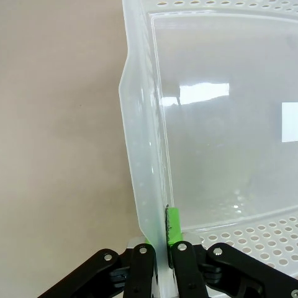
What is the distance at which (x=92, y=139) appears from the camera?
0.650 feet

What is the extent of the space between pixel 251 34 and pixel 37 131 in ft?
0.706

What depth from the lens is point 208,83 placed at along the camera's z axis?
0.172 m

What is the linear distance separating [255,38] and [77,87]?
0.530ft

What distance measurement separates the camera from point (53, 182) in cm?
21.2

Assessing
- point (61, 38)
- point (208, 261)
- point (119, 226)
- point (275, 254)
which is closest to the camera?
point (208, 261)

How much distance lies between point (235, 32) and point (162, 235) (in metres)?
0.164

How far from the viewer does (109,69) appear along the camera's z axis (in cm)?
18.2

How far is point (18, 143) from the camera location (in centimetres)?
20.6

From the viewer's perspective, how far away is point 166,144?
0.609 feet

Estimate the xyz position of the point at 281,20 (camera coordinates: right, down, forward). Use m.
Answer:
(0.118, -0.118, 0.155)

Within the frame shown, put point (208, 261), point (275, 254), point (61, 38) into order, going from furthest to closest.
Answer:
point (61, 38) → point (275, 254) → point (208, 261)

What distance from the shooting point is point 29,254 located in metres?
0.242

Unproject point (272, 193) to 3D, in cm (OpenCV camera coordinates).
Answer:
(11.9, 4.3, 19.2)

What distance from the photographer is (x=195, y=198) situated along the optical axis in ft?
0.643

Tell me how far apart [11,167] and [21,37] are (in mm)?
136

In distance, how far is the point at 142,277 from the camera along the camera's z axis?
0.081m

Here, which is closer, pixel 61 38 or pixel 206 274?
pixel 206 274

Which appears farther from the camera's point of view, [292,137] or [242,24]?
[292,137]

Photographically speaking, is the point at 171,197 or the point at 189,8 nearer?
the point at 189,8

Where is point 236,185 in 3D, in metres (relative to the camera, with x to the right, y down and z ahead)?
(0.079, 0.033, 0.191)

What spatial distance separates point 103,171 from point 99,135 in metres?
0.034

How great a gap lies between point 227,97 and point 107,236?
0.588 ft
